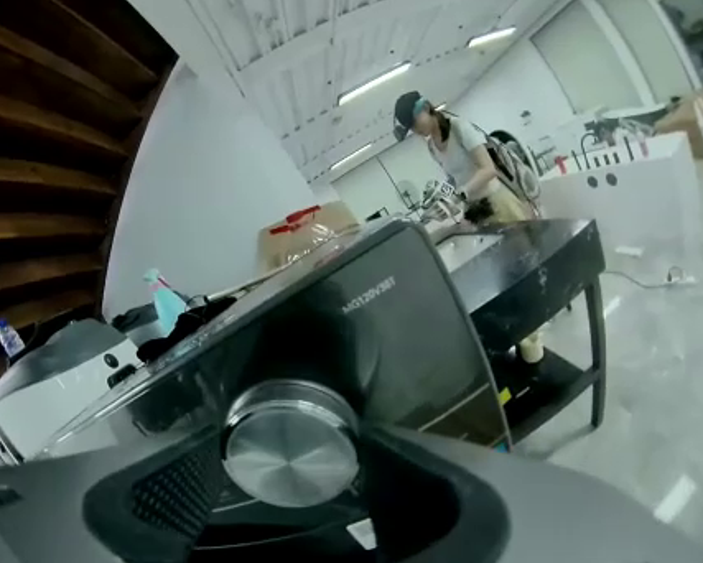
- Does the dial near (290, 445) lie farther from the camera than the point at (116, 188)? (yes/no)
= no
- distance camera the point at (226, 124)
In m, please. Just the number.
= 1.32
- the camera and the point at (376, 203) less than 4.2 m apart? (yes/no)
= no
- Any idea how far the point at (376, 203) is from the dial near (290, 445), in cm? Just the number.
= 593
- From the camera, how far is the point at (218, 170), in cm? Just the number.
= 135
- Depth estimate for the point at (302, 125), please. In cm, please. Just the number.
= 351
